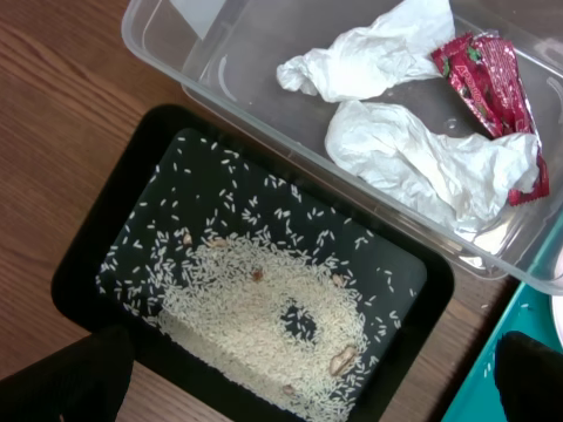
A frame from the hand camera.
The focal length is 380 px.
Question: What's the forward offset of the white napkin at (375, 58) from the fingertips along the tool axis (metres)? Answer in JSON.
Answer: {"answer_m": 0.241}

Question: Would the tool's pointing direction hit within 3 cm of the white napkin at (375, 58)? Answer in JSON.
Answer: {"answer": false}

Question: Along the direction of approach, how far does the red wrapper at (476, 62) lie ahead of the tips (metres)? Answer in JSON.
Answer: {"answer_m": 0.231}

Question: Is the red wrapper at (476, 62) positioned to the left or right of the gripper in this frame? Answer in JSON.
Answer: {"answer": "right"}

